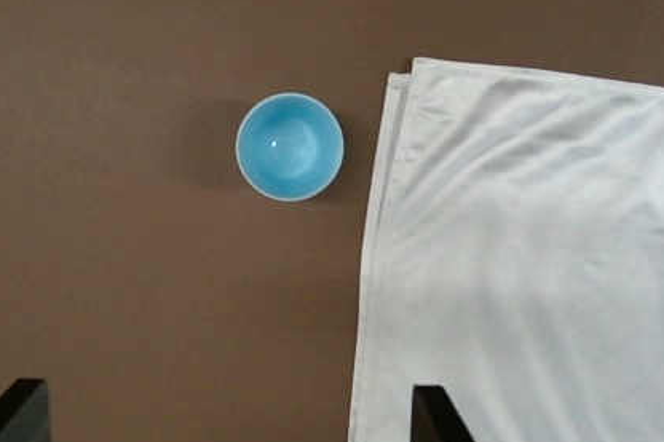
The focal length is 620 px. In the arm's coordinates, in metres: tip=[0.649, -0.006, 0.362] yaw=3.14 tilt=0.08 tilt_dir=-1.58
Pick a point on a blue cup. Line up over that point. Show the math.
Blue cup: at (288, 136)
Going straight down, the gripper lands at: (258, 249)
Gap right in the image ≈ 0.027 m
Gap up in the image ≈ 0.094 m
Image right, in the arm's axes = (cos(yaw), sin(yaw)) = (cos(3.14), sin(3.14)) = (-1.000, 0.002)
Image up, in the arm's axes = (-sin(yaw), cos(yaw)) = (-0.002, -1.000)
Move = gap right * image right + gap up * image up = 0.027 * (-1.000, 0.002) + 0.094 * (-0.002, -1.000) = (-0.027, -0.094) m
Goal = tip + move = (0.649, -0.006) + (-0.027, -0.094) = (0.622, -0.100) m
Length of the move = sqrt((-0.027)^2 + (-0.094)^2) = 0.098 m
Lined up to begin with (within 0.02 m)? 0.098 >= 0.02, so no
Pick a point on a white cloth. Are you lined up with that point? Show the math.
White cloth: at (569, 260)
Going straight down, the gripper lands at: (258, 249)
Gap right in the image ≈ 0.265 m
Gap up in the image ≈ -0.017 m
Image right, in the arm's axes = (cos(yaw), sin(yaw)) = (cos(3.14), sin(3.14)) = (-1.000, 0.002)
Image up, in the arm's axes = (-sin(yaw), cos(yaw)) = (-0.002, -1.000)
Move = gap right * image right + gap up * image up = 0.265 * (-1.000, 0.002) + (-0.017) * (-0.002, -1.000) = (-0.265, 0.018) m
Goal = tip + move = (0.649, -0.006) + (-0.265, 0.018) = (0.384, 0.012) m
Length of the move = sqrt((-0.265)^2 + 0.018^2) = 0.266 m
Lined up (within 0.02 m)? 0.266 >= 0.02, so no
